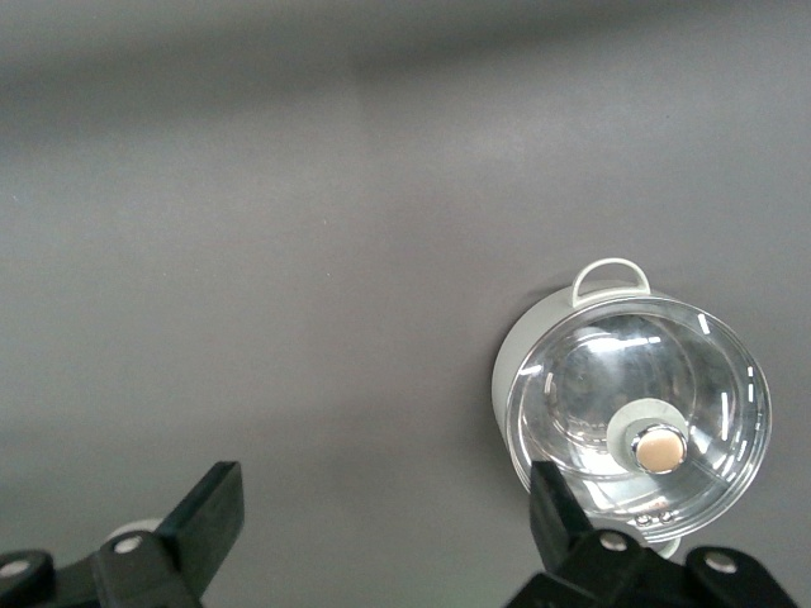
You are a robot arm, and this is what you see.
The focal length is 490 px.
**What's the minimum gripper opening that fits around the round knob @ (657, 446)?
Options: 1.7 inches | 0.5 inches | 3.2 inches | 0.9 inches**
1.7 inches

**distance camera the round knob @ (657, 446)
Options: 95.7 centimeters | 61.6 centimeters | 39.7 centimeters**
39.7 centimeters

